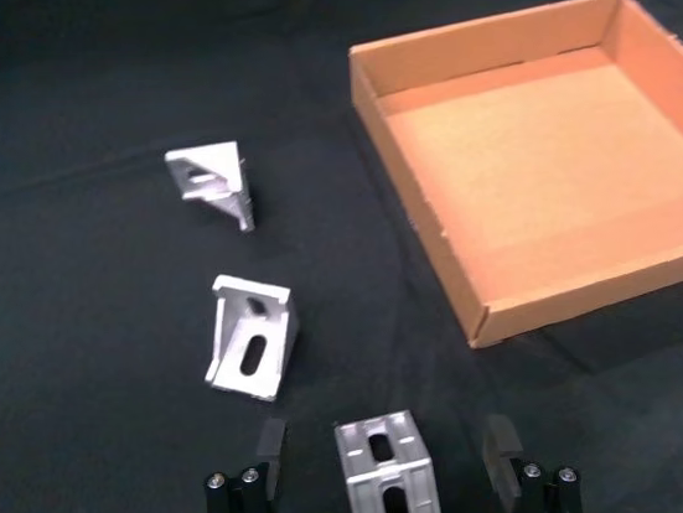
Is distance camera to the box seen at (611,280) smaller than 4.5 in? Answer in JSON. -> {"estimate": false}
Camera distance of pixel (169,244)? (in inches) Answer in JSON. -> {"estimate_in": 11.3}
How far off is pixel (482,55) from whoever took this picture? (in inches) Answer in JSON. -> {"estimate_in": 13.6}
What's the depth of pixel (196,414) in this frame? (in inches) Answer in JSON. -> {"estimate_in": 9.2}
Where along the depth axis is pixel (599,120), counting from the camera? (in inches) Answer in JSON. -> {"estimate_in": 12.9}
